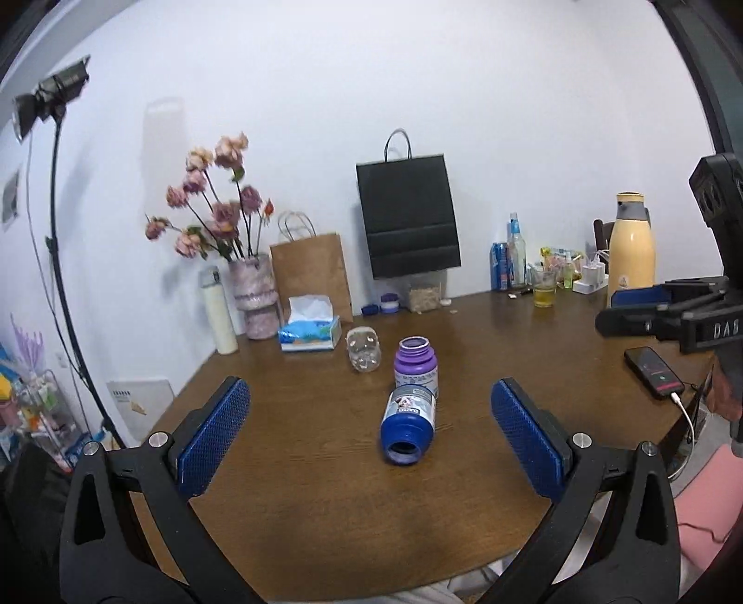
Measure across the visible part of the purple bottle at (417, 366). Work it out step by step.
Real size ≈ 6.1 cm
Endpoints: (393, 367), (437, 366)
Size in pixels = √((437 - 393)² + (367 - 366)²) = 44 px
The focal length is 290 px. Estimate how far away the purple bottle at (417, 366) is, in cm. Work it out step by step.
Distance from the camera = focal length · real size / size in pixels = 290 · 6.1 / 44 = 40.2 cm
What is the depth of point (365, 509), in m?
0.233
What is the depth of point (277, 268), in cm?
81.3
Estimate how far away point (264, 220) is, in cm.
80.3
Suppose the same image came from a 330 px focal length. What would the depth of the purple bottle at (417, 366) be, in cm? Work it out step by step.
Distance from the camera = focal length · real size / size in pixels = 330 · 6.1 / 44 = 45.7 cm
